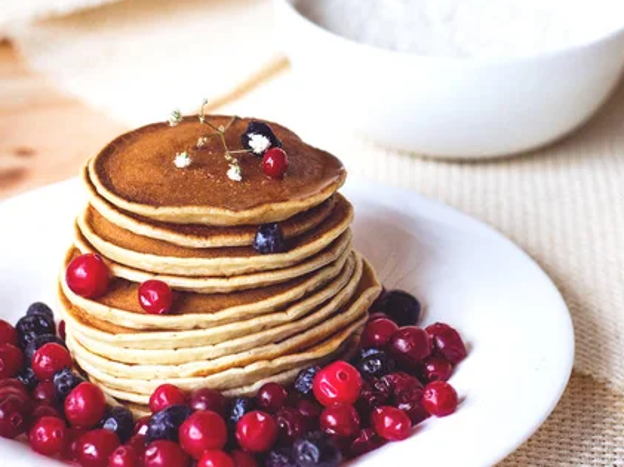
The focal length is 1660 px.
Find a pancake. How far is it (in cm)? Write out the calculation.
Location: (233, 358)
Endpoints: (79, 358), (366, 313)
Span in the image = sqrt((366 - 79)**2 + (358 - 313)**2) = 291 px
True span ~ 8.4 cm
Depth = focal length * true span / span in the image = 1660 * 8.4 / 291 = 47.9 cm
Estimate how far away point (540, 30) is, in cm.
62.7
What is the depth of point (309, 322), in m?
0.486
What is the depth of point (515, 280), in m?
0.526
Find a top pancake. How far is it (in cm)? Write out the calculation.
Location: (206, 175)
Endpoints: (91, 169), (343, 181)
Span in the image = sqrt((343 - 91)**2 + (181 - 169)**2) = 252 px
True span ~ 7.3 cm
Depth = focal length * true span / span in the image = 1660 * 7.3 / 252 = 48.1 cm
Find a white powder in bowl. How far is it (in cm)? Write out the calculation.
Location: (449, 12)
Endpoints: (295, 3), (595, 21)
Span in the image = sqrt((595 - 295)**2 + (21 - 3)**2) = 301 px
True span ~ 11.5 cm
Depth = focal length * true span / span in the image = 1660 * 11.5 / 301 = 63.4 cm
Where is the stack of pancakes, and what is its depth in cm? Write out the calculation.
Location: (214, 266)
Endpoints: (62, 275), (362, 260)
Span in the image = sqrt((362 - 62)**2 + (275 - 260)**2) = 300 px
True span ~ 8.6 cm
Depth = focal length * true span / span in the image = 1660 * 8.6 / 300 = 47.6 cm
